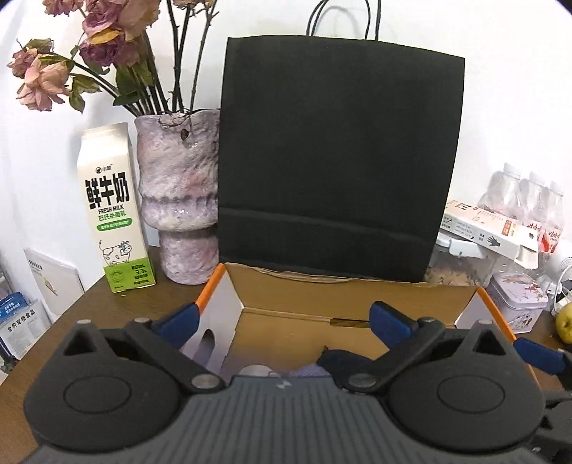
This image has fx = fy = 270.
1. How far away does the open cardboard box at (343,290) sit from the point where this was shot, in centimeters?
30.2 cm
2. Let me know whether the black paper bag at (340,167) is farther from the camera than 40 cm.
No
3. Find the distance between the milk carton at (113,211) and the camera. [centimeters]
29.5 cm
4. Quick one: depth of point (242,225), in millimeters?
313 mm
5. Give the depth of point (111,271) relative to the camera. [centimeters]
32.5 cm
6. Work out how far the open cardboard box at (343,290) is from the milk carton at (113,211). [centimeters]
30.6 cm
